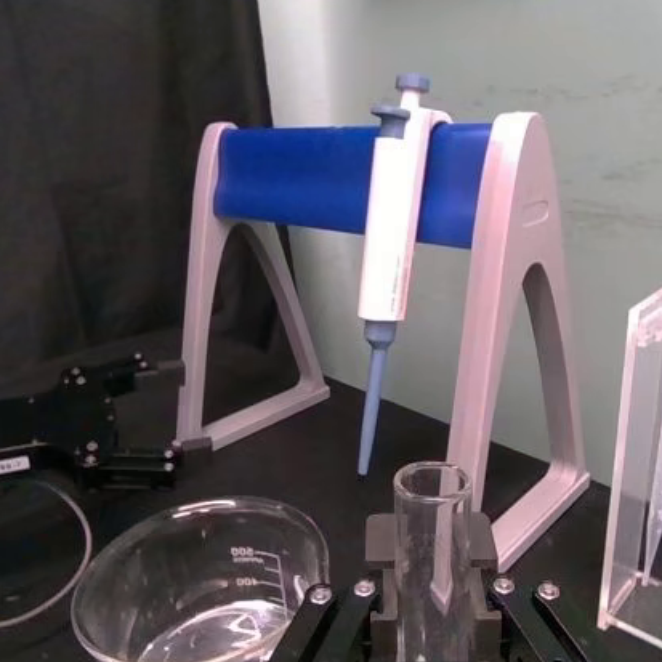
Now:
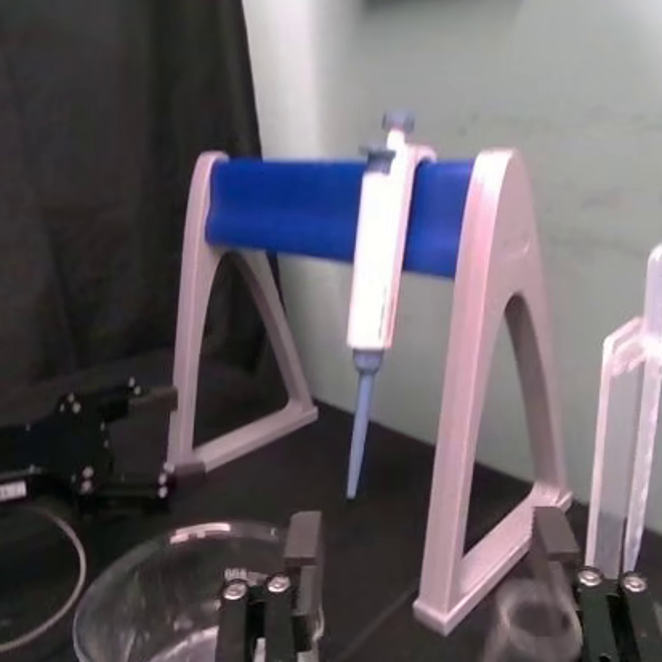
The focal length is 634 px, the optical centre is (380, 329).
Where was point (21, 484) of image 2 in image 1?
[24, 458]
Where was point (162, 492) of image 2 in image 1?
[168, 468]
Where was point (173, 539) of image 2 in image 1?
[176, 515]
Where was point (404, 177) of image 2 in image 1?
[419, 140]
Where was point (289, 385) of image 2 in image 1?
[300, 362]
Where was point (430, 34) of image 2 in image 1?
[445, 3]
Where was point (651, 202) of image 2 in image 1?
out of view
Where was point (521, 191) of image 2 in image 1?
[542, 154]
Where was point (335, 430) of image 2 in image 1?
[347, 409]
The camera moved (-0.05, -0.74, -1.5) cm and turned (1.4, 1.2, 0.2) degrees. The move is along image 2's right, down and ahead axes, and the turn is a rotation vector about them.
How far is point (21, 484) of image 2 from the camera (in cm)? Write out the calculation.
In image 1: (24, 458)
Lens distortion: small
Corrected for the turn = (24, 458) rotated by (-1.4, -1.2, -0.2) degrees = (5, 477)
Disparity in x = 5 − 21 = -16 px
Pixels from centre = 5 − 380 = -375 px
Depth = (focal length × move right − pixels from centre × move ahead) ÷ disparity = (634 × (-0.05) − (-375) × (-1.5)) ÷ (-16) = (-31.7 − 562.5) ÷ (-16) = -594.2 ÷ (-16) = 37.1 cm
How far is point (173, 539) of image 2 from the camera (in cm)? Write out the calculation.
In image 1: (176, 515)
Lens distortion: small
Corrected for the turn = (176, 515) rotated by (-1.4, -1.2, -0.2) degrees = (160, 534)
Disparity in x = 160 − 173 = -13 px
Pixels from centre = 160 − 380 = -220 px
Depth = (focal length × move right − pixels from centre × move ahead) ÷ disparity = (634 × (-0.05) − (-220) × (-1.5)) ÷ (-13) = (-31.7 − 330) ÷ (-13) = -361.7 ÷ (-13) = 27.8 cm
